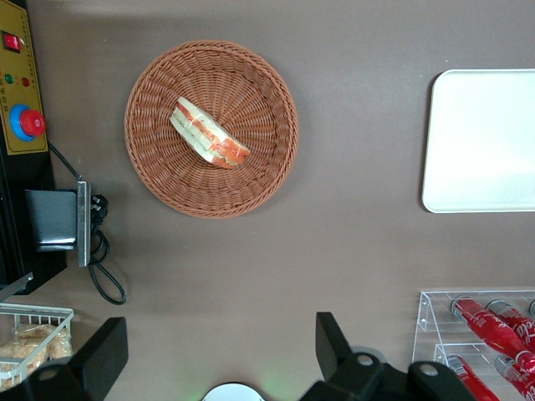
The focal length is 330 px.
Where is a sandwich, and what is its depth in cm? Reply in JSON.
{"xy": [210, 134], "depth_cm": 48.6}
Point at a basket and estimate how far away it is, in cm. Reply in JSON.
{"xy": [255, 93], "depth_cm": 57.2}
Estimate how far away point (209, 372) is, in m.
0.72
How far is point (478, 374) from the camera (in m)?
0.73
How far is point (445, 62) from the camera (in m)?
0.58
